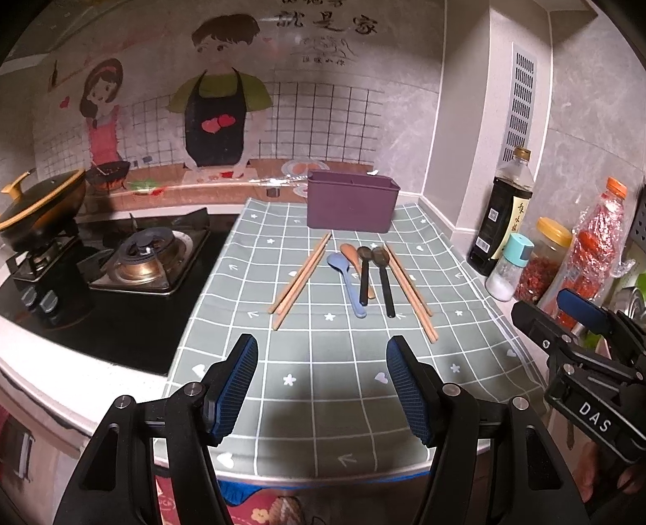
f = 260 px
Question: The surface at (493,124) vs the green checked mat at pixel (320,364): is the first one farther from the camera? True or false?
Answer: True.

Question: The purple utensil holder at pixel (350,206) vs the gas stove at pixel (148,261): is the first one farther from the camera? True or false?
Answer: True.

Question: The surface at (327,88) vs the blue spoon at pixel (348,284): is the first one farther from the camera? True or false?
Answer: True.

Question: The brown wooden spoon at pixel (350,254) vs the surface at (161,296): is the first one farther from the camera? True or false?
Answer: True.

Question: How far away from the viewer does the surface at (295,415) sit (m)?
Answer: It's about 0.21 m away.

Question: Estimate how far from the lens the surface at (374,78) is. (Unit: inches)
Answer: About 19 in from the camera.

